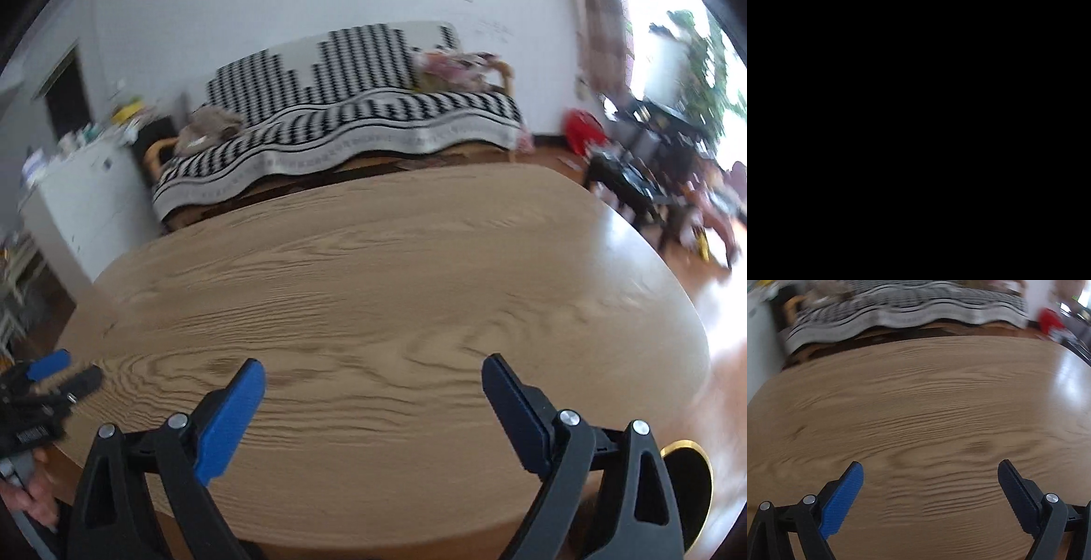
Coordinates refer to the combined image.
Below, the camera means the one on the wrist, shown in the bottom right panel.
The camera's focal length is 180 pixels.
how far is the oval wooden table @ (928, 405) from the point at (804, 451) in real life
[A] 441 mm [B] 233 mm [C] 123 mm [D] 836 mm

B

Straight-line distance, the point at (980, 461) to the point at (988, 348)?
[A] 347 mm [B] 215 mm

A

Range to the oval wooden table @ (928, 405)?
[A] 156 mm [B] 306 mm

B

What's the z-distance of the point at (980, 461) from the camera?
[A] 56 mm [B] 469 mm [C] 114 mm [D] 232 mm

D

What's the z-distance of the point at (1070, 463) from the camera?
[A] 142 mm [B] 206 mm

B

